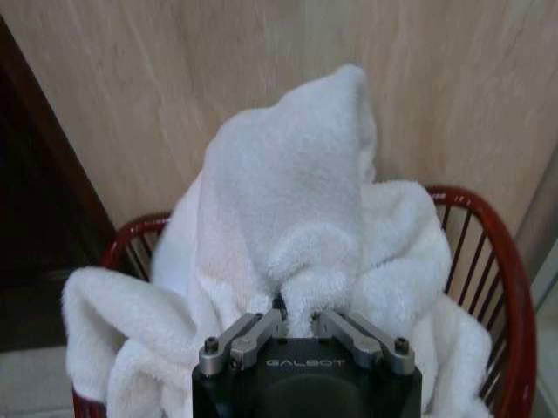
Between the point at [166, 158] and the towel at [293, 226], the object deeper in the scene is the point at [166, 158].
The range from the camera to the point at [412, 55] is 244 millimeters.
Comparing the point at [142, 175] and the point at [304, 43], the more distant object is the point at [142, 175].
The nearer to the camera, of the point at [143, 178] and the point at [463, 38], is the point at [463, 38].
Looking through the camera, the point at [60, 273] is about 571 millimeters away.
As the crow flies, the towel at [293, 226] to the point at [304, 43] is 131 millimeters.
